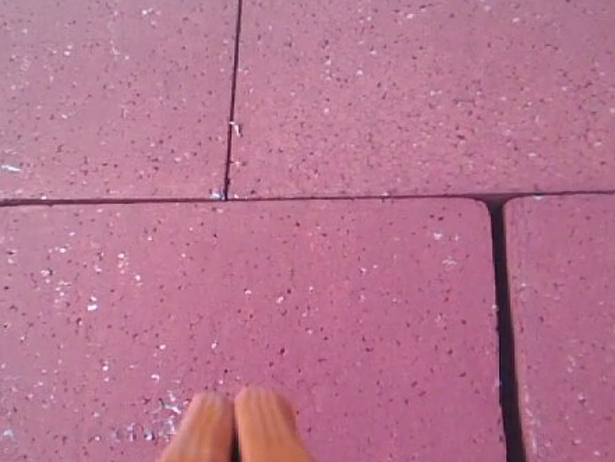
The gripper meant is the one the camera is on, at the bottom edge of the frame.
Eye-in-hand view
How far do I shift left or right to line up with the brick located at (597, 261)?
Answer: That's 13.2 centimeters right.
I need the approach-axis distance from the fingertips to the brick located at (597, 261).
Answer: Estimated 13.3 centimeters.
